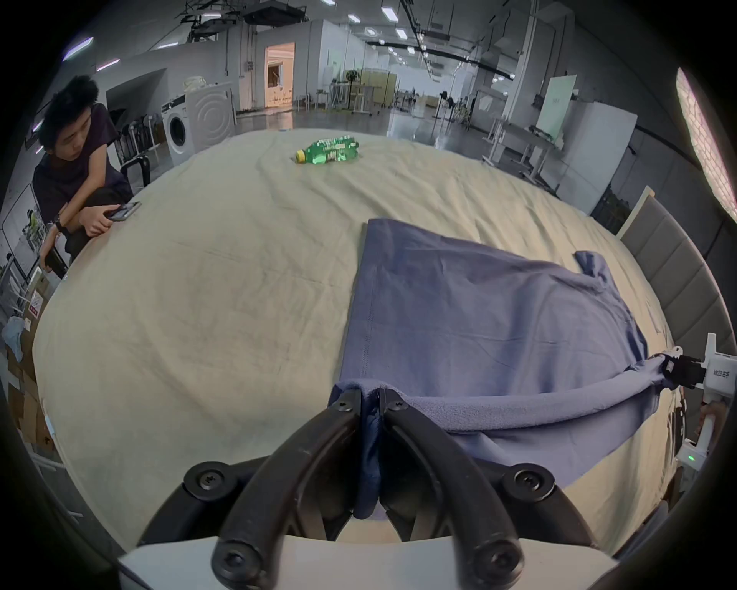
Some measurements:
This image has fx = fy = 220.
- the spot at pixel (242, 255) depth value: 23 cm
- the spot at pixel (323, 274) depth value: 23 cm
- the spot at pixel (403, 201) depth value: 35 cm
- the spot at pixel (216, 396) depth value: 14 cm
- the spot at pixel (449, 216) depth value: 34 cm
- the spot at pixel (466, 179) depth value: 48 cm
